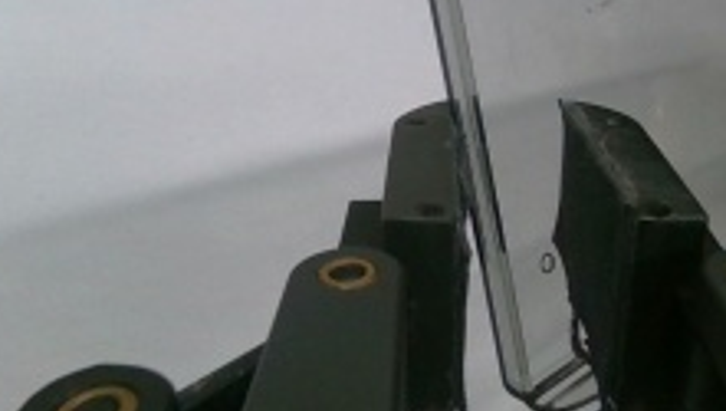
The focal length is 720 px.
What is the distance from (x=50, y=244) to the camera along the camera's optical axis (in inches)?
5.63

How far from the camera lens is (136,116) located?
16.9 centimetres

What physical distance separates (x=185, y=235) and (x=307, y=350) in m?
0.097

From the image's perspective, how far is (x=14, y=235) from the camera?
14.2cm

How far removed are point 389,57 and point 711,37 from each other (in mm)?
94

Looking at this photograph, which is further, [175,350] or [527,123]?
[175,350]

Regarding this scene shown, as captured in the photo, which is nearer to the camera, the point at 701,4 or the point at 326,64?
the point at 701,4

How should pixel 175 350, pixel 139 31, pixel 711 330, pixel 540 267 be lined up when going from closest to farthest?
pixel 711 330 < pixel 540 267 < pixel 175 350 < pixel 139 31

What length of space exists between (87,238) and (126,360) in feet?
0.088

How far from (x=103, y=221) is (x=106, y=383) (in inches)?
3.58

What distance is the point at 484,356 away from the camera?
16.0 centimetres

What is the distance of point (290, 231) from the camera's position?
163 millimetres

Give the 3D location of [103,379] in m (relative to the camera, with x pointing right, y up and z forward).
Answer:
(-0.022, -0.015, 0.065)

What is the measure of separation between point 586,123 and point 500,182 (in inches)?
0.58

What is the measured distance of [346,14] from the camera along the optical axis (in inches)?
8.64

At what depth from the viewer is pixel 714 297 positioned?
0.068m

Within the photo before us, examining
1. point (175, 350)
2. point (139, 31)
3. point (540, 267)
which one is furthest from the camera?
point (139, 31)

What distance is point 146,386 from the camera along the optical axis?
6.4 centimetres

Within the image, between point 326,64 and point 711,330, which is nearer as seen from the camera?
point 711,330

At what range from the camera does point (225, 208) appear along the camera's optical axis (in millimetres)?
161

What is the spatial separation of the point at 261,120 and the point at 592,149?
0.348 feet

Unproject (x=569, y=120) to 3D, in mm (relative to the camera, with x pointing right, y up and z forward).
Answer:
(30, 13, 102)

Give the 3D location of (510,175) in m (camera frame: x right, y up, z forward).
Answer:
(0.021, 0.004, 0.101)
